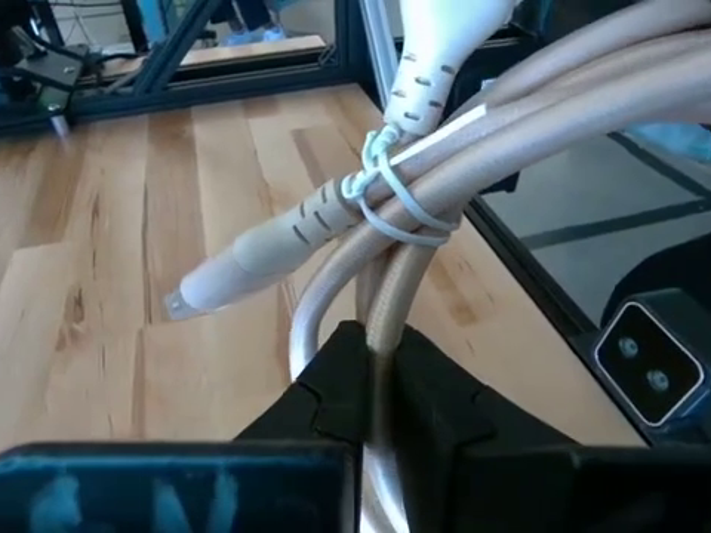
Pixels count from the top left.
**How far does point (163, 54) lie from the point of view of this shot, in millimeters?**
467 millimeters.

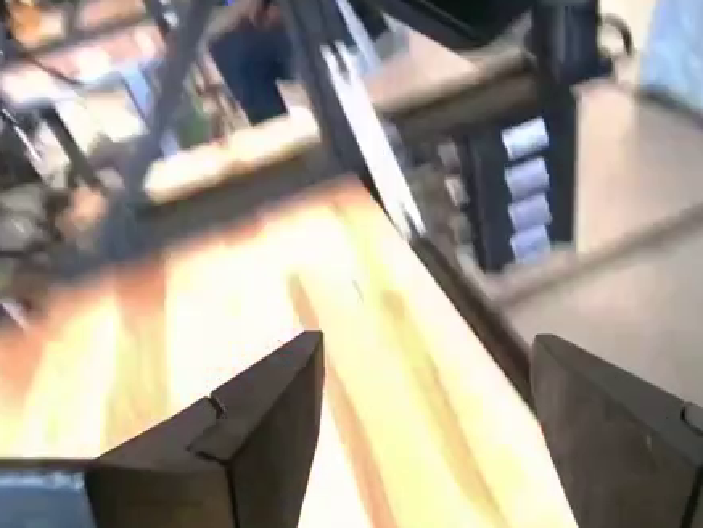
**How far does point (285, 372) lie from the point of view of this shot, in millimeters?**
85 millimeters.

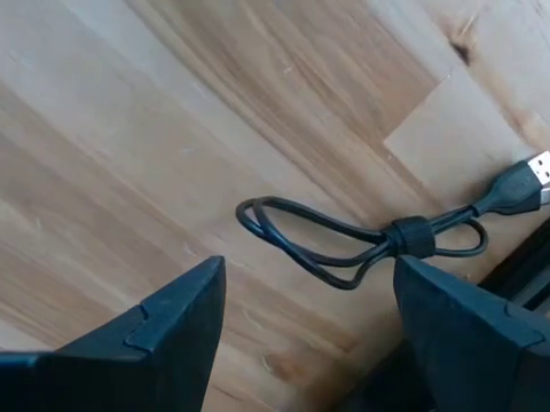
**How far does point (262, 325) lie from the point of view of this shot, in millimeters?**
173 millimeters.

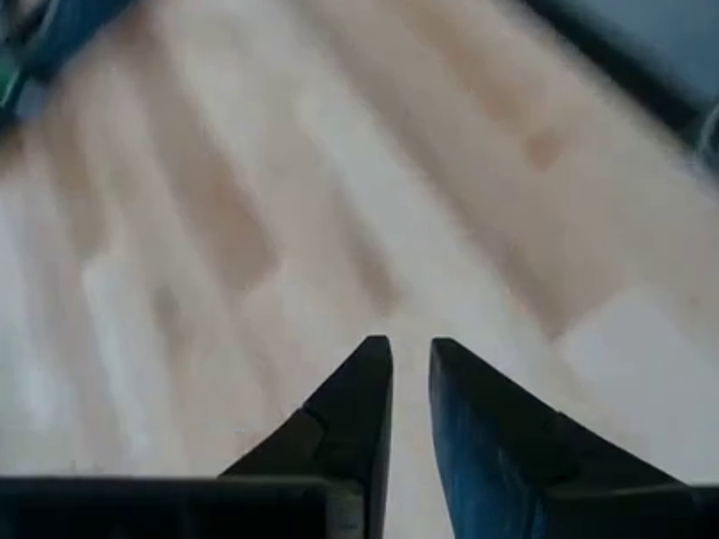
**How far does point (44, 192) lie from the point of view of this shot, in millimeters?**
435 millimeters.

